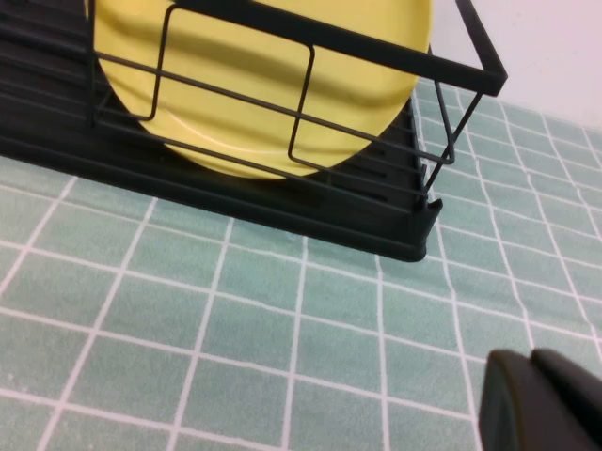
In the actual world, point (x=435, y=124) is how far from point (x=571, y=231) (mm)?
~151 millimetres

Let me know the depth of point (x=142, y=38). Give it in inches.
Roughly 13.5 inches from the viewpoint.

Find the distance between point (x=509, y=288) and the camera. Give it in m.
Looks like 0.398 metres.

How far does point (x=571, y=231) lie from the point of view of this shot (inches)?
Point (x=571, y=231) sits about 18.7 inches away.

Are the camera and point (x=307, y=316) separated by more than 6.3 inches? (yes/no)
yes

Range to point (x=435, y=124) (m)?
Its depth is about 0.531 metres.

